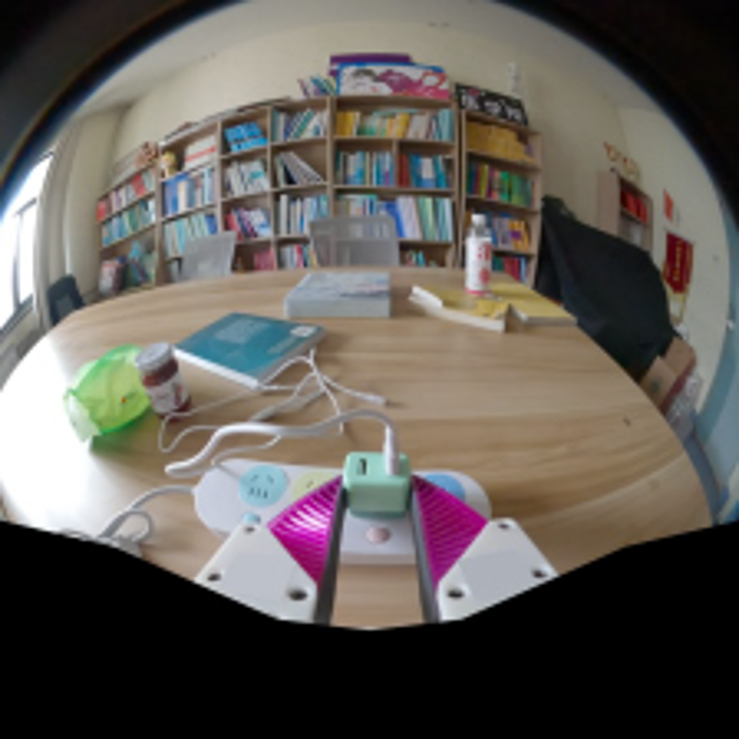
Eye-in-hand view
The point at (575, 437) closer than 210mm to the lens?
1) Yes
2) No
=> 2
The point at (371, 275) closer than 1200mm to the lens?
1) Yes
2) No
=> 1
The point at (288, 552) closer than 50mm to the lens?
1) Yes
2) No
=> 2
